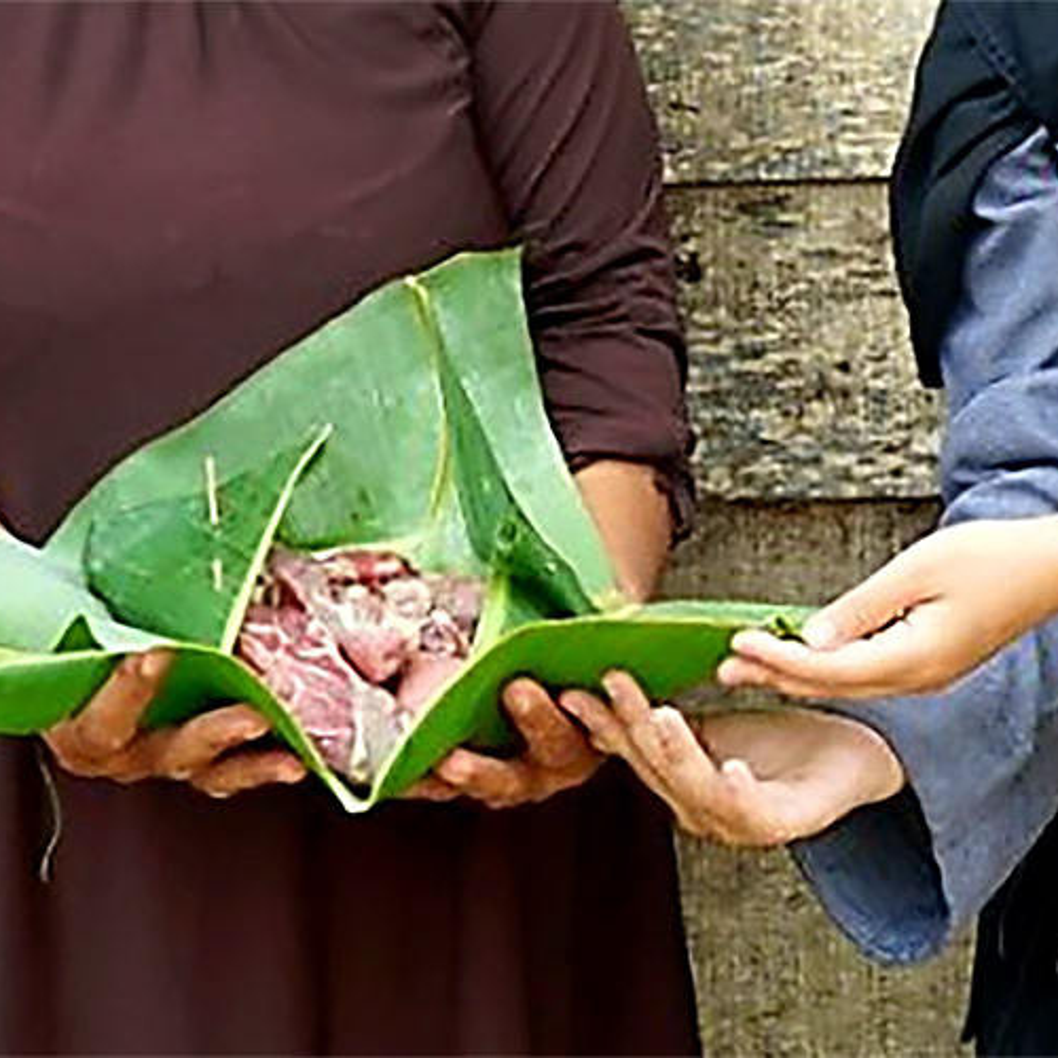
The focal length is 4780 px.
depth from camera for the point at (x=597, y=28)
Report lengths in m.
Looking through the camera, the point at (x=597, y=28) is about 2.40 m away.
How much distance lies between the blue sleeve @ (x=1004, y=468) and the raw meat @ (x=358, y=646), point to point (m)?
The distance from the blue sleeve @ (x=1004, y=468) to the raw meat @ (x=358, y=646) is 0.31 m.
what is distance of the point at (x=494, y=434) to the camera
Report lengths in m.
The point at (x=494, y=434) lies at roughly 2.29 m from the camera.
